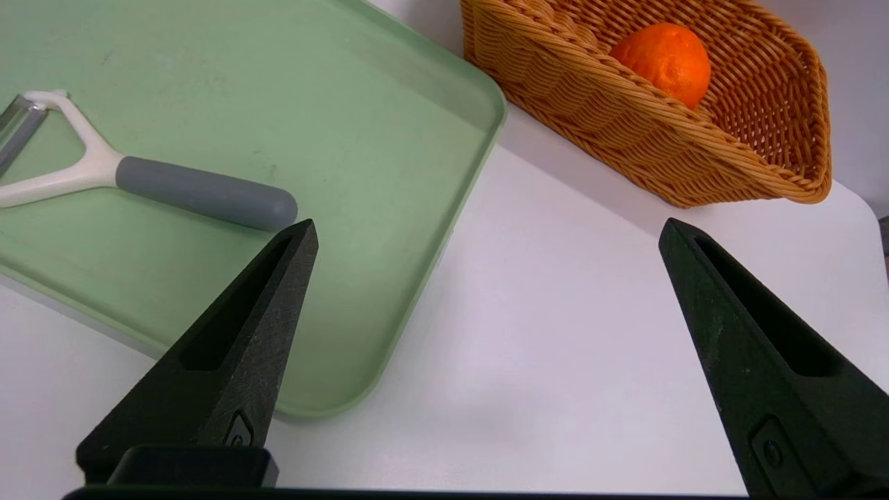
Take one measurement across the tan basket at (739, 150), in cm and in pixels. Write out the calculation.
Actual span ≈ 23.3 cm
Edge pixels: (516, 103), (827, 103)
Span in the image = 827 − 516 = 311 px
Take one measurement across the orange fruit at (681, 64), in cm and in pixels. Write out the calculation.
Actual span ≈ 6.2 cm
Edge pixels: (635, 32), (708, 83)
Span in the image = √((708 − 635)² + (83 − 32)²) = 89 px
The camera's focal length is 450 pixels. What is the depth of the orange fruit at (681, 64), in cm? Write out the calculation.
Depth = focal length × actual span / span in the image = 450 × 6.2 / 89 = 31.3 cm
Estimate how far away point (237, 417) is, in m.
0.072
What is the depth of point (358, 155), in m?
0.284
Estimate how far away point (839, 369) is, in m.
0.073
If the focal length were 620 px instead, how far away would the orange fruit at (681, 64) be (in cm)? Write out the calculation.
Depth = focal length × actual span / span in the image = 620 × 6.2 / 89 = 43.2 cm
